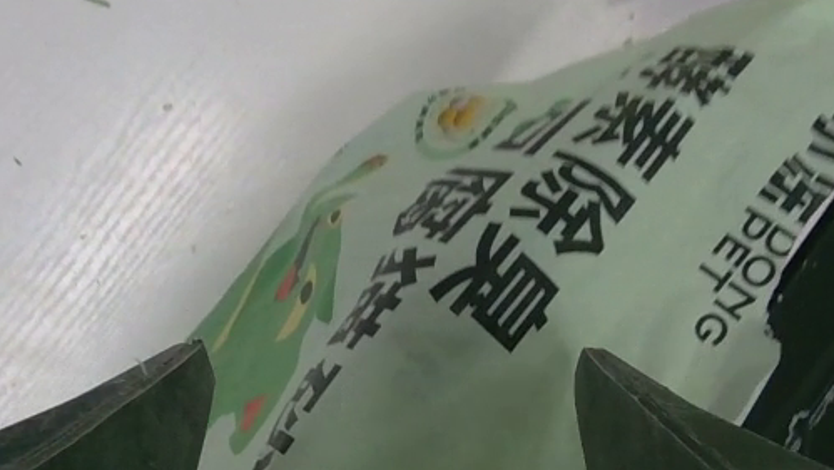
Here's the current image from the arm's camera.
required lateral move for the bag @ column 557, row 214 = right
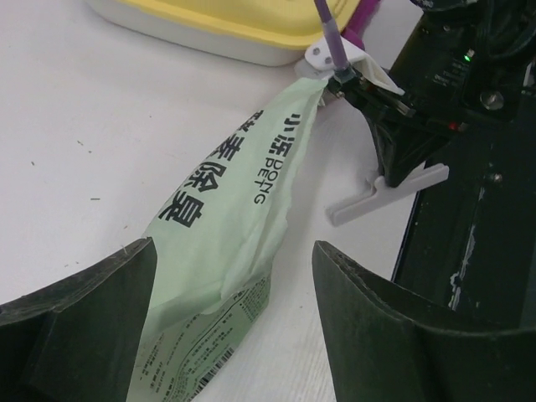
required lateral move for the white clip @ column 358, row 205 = right
